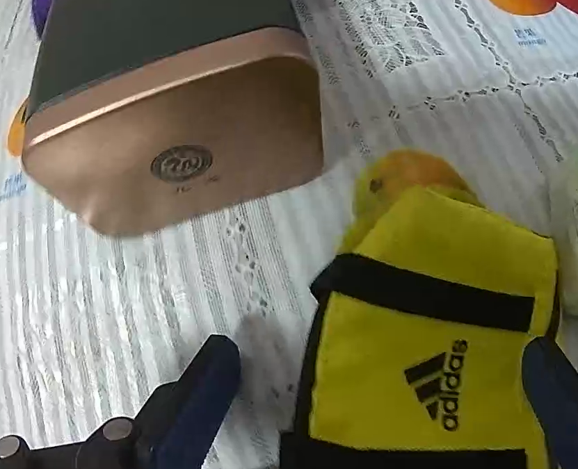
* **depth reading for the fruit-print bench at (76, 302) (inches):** 5
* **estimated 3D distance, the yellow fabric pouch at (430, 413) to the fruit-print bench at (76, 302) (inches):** 5
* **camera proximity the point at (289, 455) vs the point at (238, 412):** point at (289, 455)
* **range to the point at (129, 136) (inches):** 4
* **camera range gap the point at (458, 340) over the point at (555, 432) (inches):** 1
